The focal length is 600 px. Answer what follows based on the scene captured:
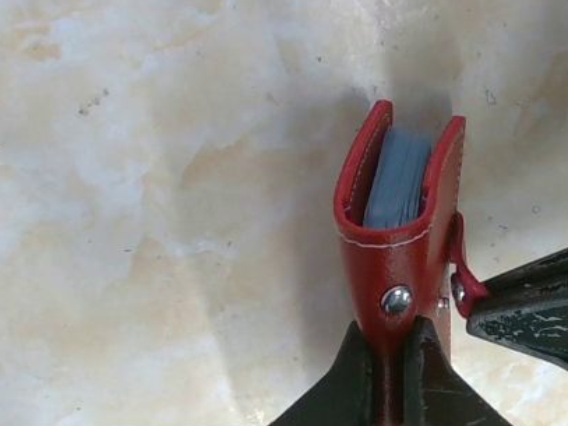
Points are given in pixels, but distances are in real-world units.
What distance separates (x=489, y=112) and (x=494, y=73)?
0.01 meters

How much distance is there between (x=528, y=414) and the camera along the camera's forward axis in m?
0.24

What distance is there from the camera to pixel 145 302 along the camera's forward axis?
0.607 ft

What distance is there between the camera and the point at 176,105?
0.17 meters

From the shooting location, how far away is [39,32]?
0.513 ft

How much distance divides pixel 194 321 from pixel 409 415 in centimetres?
11.6

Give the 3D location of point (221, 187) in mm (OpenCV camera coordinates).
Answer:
(-17, -7, 178)

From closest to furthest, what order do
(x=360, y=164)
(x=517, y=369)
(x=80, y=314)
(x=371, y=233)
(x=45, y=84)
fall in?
(x=371, y=233), (x=360, y=164), (x=45, y=84), (x=80, y=314), (x=517, y=369)

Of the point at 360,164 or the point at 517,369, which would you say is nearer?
the point at 360,164

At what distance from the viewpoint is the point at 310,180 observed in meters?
0.18

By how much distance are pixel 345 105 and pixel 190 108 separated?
0.04 m

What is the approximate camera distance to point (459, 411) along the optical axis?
84 millimetres

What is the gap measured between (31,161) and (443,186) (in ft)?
0.34

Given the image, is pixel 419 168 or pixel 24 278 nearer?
pixel 419 168

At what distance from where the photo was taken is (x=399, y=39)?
17.4 cm

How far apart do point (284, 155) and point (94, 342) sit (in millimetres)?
78

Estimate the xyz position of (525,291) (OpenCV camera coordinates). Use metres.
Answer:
(0.066, 0.021, 0.157)

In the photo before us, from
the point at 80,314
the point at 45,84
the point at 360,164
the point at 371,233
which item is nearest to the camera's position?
the point at 371,233

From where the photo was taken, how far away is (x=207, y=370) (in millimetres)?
198

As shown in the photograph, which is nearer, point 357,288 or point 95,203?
point 357,288

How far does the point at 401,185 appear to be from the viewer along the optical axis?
0.14 meters

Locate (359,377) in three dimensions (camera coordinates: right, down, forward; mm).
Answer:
(13, 29, 103)
